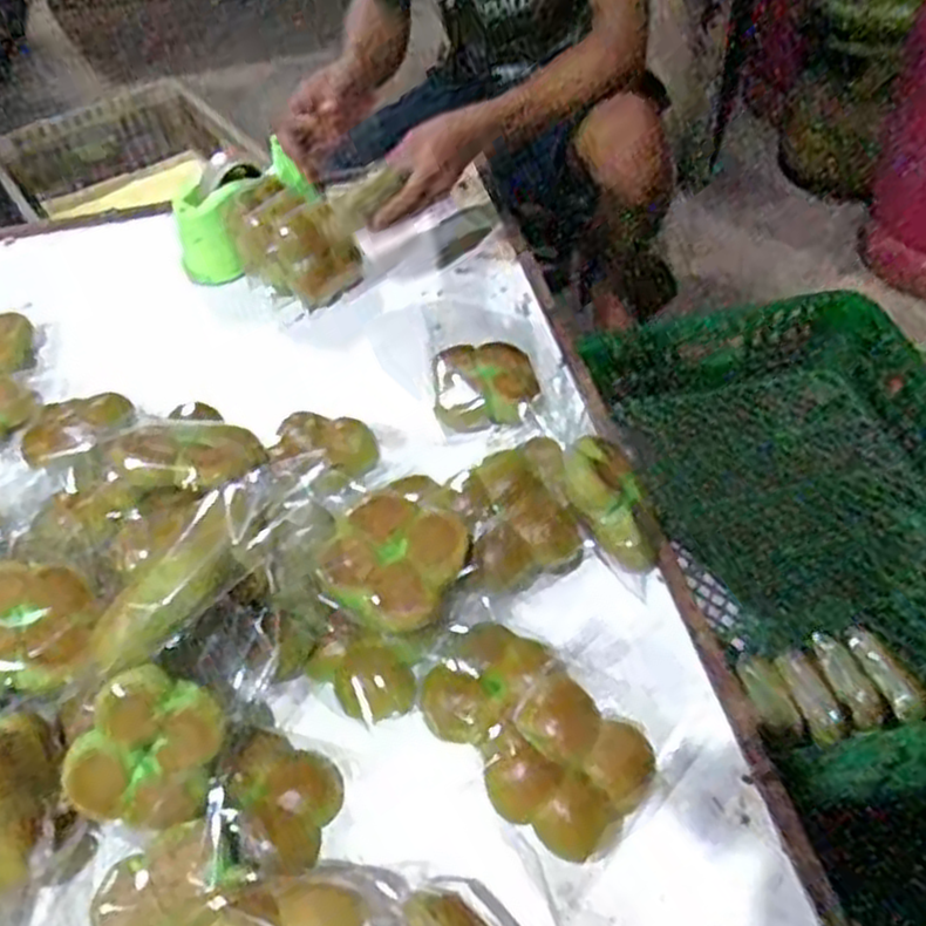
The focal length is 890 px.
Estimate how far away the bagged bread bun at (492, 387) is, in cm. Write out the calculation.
Edges: (434, 387), (539, 387)
True size ≈ 10.9 cm
Size in the image = 539 − 434 = 105 px
Distance = focal length × true size / size in the image = 890 × 10.9 / 105 = 92.4 cm
